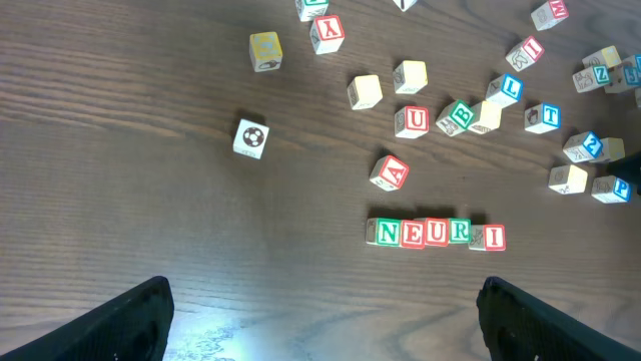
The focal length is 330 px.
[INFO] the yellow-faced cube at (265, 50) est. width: 0.034 m
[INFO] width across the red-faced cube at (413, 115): 0.039 m
